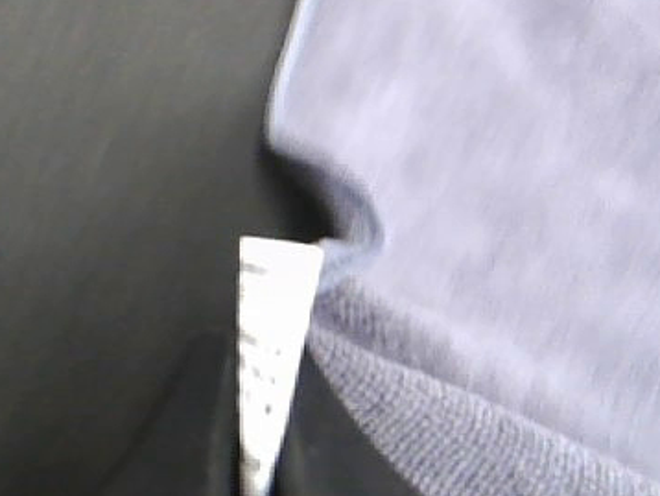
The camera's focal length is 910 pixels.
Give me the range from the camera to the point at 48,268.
Its depth is about 20.9 cm.

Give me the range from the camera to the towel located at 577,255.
Its depth is about 27.2 cm.

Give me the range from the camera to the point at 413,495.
Its depth is about 8.3 cm.

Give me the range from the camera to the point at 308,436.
Its depth is about 9.1 cm.

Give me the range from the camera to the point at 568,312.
Its depth is about 26.3 cm.

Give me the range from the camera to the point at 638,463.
Its depth is about 25.0 cm.

